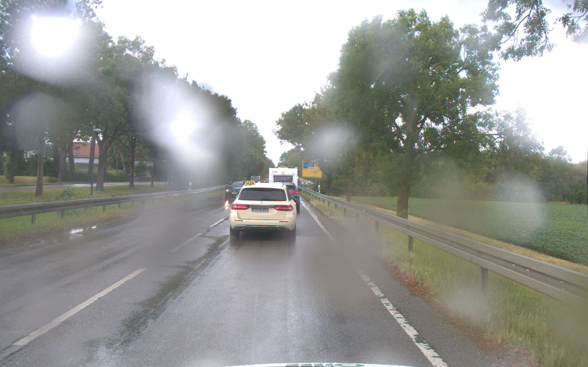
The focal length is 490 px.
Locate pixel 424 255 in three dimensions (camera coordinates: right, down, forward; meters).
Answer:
(2.63, 1.50, 10.38)

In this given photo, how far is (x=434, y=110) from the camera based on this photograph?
20.1 m

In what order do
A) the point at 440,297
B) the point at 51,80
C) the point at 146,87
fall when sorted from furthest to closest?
the point at 146,87 > the point at 51,80 > the point at 440,297

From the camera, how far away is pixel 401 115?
2293cm

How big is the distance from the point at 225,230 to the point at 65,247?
5237mm

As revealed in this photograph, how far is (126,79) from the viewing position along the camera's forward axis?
143 ft

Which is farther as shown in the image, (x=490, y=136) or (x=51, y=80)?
(x=51, y=80)

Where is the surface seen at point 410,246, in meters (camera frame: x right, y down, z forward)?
(2.58, 1.45, 11.43)

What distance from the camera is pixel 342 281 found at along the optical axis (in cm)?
779

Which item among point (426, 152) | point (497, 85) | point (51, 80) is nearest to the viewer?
point (426, 152)

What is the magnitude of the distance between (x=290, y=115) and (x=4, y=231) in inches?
2006

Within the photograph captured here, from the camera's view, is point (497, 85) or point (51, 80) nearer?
point (497, 85)

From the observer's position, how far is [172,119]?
4311cm

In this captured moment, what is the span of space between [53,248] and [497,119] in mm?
16473

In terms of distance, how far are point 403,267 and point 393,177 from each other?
41.5 ft

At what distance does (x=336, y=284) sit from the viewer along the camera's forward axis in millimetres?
7439

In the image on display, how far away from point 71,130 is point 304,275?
28.0 m

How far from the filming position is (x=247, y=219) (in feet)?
41.9

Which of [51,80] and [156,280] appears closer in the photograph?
[156,280]

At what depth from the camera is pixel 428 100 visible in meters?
19.5

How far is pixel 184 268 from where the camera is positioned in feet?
28.1

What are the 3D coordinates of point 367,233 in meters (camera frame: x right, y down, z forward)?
(1.95, 1.42, 13.94)

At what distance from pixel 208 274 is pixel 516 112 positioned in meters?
18.4
